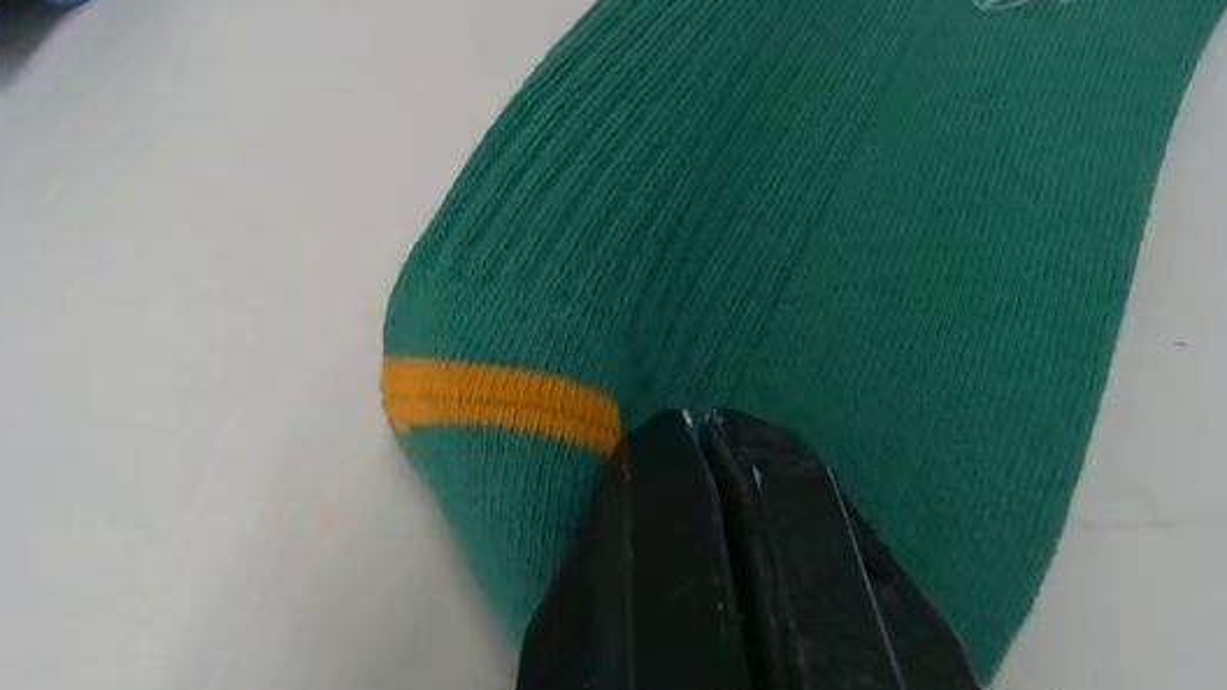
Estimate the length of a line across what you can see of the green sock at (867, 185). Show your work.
Real size ~ 7.6 cm
Endpoints: (555, 50), (1124, 297)
Size in the image = sqrt((1124 - 555)**2 + (297 - 50)**2) = 620 px
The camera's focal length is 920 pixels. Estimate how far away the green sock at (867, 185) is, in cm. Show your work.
Depth = focal length * real size / size in the image = 920 * 7.6 / 620 = 11.3 cm
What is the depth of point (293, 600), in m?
0.099
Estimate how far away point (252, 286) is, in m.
0.122
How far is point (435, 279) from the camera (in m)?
0.102
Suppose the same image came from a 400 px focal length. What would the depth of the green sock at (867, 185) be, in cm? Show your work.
Depth = focal length * real size / size in the image = 400 * 7.6 / 620 = 4.9 cm
